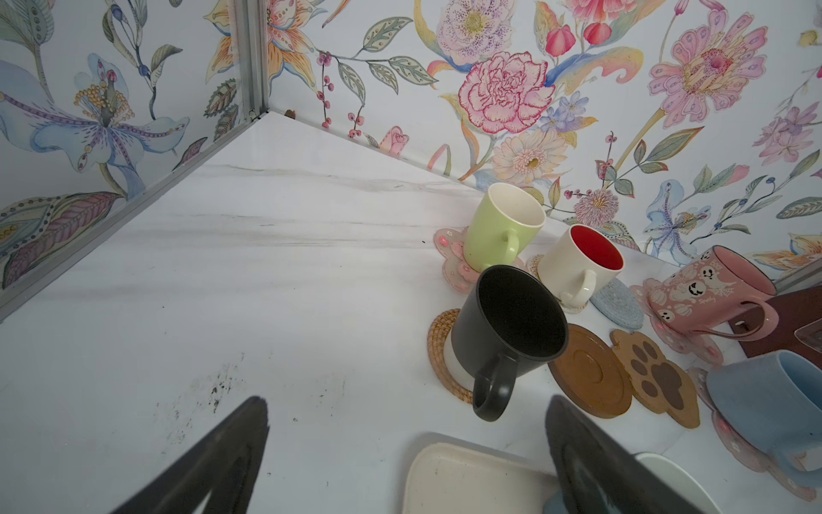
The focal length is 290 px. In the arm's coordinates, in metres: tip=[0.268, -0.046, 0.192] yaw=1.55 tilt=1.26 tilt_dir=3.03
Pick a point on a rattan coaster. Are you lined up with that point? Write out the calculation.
Rattan coaster: pixel (443, 322)
Spot straight below the gripper: (335, 498)
Gap right in the picture ≈ 0.103 m
Gap up in the picture ≈ 0.157 m
Picture right, in the arm's axes = (cos(yaw), sin(yaw)) = (cos(1.55), sin(1.55)) = (0.021, 1.000)
Picture up, in the arm's axes = (-sin(yaw), cos(yaw)) = (-1.000, 0.021)
Move = gap right × picture right + gap up × picture up = 0.103 × (0.021, 1.000) + 0.157 × (-1.000, 0.021) = (-0.155, 0.106) m
New position = tip + move = (0.268, -0.046) + (-0.155, 0.106) = (0.113, 0.060) m
Length of the move = √((-0.155)² + 0.106²) = 0.188 m
Lined up (within 0.02 m)? 0.188 ≥ 0.02, so no
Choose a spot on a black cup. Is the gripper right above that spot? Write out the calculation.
Black cup: pixel (520, 334)
Spot straight below the gripper: (335, 498)
Gap right in the picture ≈ 0.162 m
Gap up in the picture ≈ 0.119 m
Picture right, in the arm's axes = (cos(yaw), sin(yaw)) = (cos(1.55), sin(1.55)) = (0.021, 1.000)
Picture up, in the arm's axes = (-sin(yaw), cos(yaw)) = (-1.000, 0.021)
Move = gap right × picture right + gap up × picture up = 0.162 × (0.021, 1.000) + 0.119 × (-1.000, 0.021) = (-0.116, 0.164) m
New position = tip + move = (0.268, -0.046) + (-0.116, 0.164) = (0.152, 0.118) m
Length of the move = √((-0.116)² + 0.164²) = 0.201 m
Lined up (within 0.02 m)? 0.201 ≥ 0.02, so no
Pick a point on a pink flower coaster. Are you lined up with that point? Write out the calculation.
Pink flower coaster: pixel (460, 275)
Spot straight below the gripper: (335, 498)
Gap right in the picture ≈ 0.137 m
Gap up in the picture ≈ 0.233 m
Picture right, in the arm's axes = (cos(yaw), sin(yaw)) = (cos(1.55), sin(1.55)) = (0.021, 1.000)
Picture up, in the arm's axes = (-sin(yaw), cos(yaw)) = (-1.000, 0.021)
Move = gap right × picture right + gap up × picture up = 0.137 × (0.021, 1.000) + 0.233 × (-1.000, 0.021) = (-0.230, 0.142) m
New position = tip + move = (0.268, -0.046) + (-0.230, 0.142) = (0.038, 0.096) m
Length of the move = √((-0.230)² + 0.142²) = 0.270 m
Lined up (within 0.02 m)? 0.270 ≥ 0.02, so no
